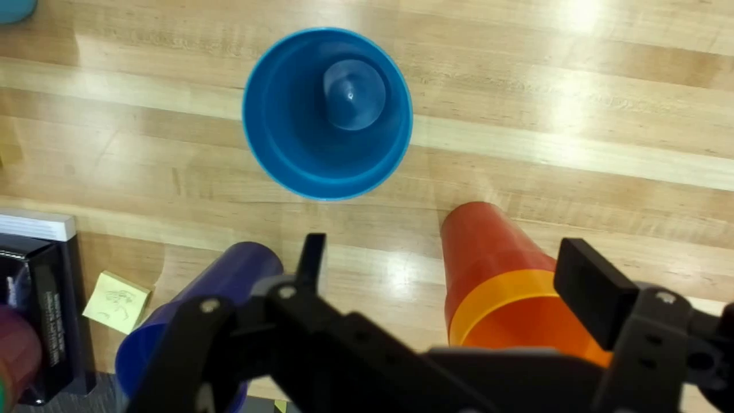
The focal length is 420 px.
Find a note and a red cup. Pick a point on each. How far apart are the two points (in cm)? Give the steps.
Note: at (116, 302), depth ≈ 42.9 cm
Red cup: at (488, 247), depth ≈ 27.2 cm
Offset in the image plane ≈ 34.2 cm
Depth offset = 42.9 - 27.2 = 15.7 cm
Distance = sqrt(offset in the image plane^2 + depth offset^2) = sqrt(34.2^2 + 15.7^2) = 37.6 cm
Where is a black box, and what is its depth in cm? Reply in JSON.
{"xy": [52, 320], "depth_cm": 40.3}
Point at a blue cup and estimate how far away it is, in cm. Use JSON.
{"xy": [321, 125], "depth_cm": 33.7}
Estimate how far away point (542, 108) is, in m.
0.350
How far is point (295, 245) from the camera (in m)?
0.408
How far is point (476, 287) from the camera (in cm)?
23.9
